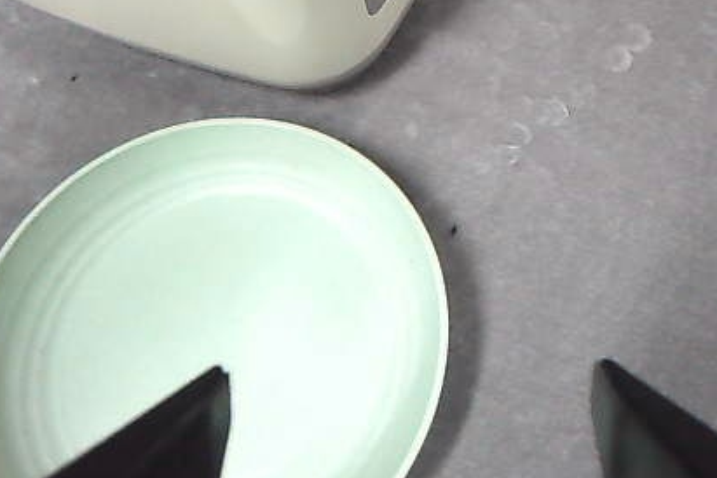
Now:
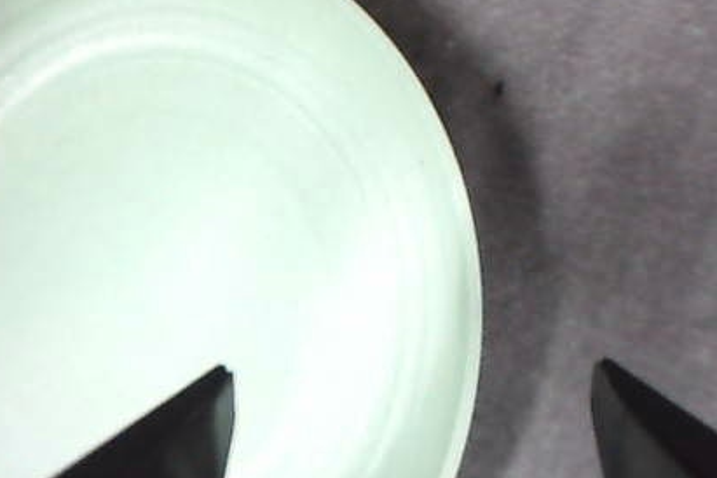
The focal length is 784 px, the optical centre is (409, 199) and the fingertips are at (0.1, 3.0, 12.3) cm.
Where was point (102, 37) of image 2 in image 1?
[210, 186]
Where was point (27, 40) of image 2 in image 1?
[160, 185]
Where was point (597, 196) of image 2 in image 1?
[509, 289]
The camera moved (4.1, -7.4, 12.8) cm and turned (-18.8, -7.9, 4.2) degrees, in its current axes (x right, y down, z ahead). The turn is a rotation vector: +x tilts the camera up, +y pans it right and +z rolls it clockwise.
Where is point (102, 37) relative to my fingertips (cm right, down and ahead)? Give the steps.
Match in image 1: (210, 186)
Lens distortion: small
With the camera's turn undone = (210, 186) rotated by (18.8, 7.9, -4.2) degrees = (304, -67)
Disparity in x = 304 - 102 = 202 px
Pixels from centre = 304 - 409 = -105 px
Depth = (focal length * move right - pixels from centre * move ahead) / disparity = (784 * 4.1 - (-105) * 12.8) / 202 = (3214.4 - (-1344)) / 202 = 4558.4 / 202 = 22.6 cm
Right of the camera = (x - centre x) * depth / focal length = (102 - 409) * 22.6 / 784 = -8.8 cm
Down from the camera = (y - centre y) * depth / focal length = (37 - 199) * 22.6 / 784 = -4.7 cm
From the fingertips = (right, down, depth) - fingertips = (-8.8, -4.7, 22.6) - (0.1, 3.0, 12.3) = (-8.9, -7.7, 10.3) cm
Between the fingers? no
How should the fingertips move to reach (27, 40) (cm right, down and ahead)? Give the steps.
Match in image 1: (160, 185)
Lens distortion: small
With the camera's turn undone = (160, 185) rotated by (18.8, 7.9, -4.2) degrees = (255, -63)
Disparity in x = 255 - 27 = 228 px
Pixels from centre = 255 - 409 = -154 px
Depth = (focal length * move right - pixels from centre * move ahead) / disparity = (784 * 4.1 - (-154) * 12.8) / 228 = (3214.4 - (-1971.2)) / 228 = 5185.6 / 228 = 22.7 cm
Right of the camera = (x - centre x) * depth / focal length = (27 - 409) * 22.7 / 784 = -11.1 cm
Down from the camera = (y - centre y) * depth / focal length = (40 - 199) * 22.7 / 784 = -4.6 cm
From the fingertips = (right, down, depth) - fingertips = (-11.1, -4.6, 22.7) - (0.1, 3.0, 12.3) = (-11.2, -7.6, 10.4) cm
Between the fingers? no
